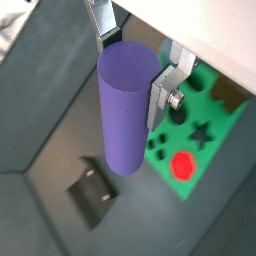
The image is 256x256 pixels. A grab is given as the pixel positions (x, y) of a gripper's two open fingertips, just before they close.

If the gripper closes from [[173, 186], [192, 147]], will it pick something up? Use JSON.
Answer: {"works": true}

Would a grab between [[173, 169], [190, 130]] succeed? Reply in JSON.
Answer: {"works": false, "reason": "finger_hits_object"}

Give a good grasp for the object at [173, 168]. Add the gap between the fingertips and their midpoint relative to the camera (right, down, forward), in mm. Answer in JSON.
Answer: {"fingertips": [[178, 146], [185, 185]], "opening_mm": 68, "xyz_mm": [131, 66, 359]}

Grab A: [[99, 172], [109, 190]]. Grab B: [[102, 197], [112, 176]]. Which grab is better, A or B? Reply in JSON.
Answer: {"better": "B", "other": "too_narrow"}

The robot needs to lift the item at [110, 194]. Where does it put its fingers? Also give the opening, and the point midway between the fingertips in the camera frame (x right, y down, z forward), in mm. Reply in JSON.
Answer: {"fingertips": [[99, 188], [100, 158]], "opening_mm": 64, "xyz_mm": [-73, 100, 456]}

